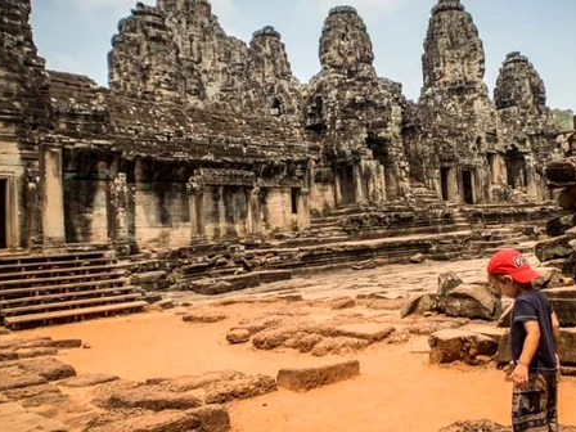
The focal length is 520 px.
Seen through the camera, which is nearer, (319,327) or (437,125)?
(319,327)

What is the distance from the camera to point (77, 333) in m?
9.38

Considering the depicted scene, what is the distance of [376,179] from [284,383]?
18793 mm

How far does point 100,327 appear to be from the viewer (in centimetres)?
995

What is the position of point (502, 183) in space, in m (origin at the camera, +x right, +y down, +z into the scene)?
(13.73, -2.11, 31.98)

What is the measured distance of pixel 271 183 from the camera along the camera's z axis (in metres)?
19.9

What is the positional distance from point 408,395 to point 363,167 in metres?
18.8

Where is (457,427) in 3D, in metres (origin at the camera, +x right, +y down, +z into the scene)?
(1.16, 1.44, 3.43)

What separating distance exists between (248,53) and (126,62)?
57.5 feet

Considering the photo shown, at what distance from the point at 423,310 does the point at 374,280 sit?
6.46m

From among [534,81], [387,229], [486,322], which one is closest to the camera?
[486,322]

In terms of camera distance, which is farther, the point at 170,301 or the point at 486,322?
the point at 170,301

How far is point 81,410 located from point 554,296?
178 inches

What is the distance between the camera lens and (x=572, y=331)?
463 cm

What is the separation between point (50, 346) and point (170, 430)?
5.06 metres

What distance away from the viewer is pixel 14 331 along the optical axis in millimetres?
9880

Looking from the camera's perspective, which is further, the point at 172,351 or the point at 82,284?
the point at 82,284

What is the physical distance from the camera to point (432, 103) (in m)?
34.3

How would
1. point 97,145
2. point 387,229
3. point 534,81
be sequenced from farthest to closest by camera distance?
point 534,81, point 387,229, point 97,145

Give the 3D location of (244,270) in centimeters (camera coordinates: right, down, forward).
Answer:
(-136, 176, 1682)

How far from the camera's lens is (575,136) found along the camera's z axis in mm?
5832

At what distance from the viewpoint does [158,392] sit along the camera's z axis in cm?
454

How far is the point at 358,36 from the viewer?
90.6ft
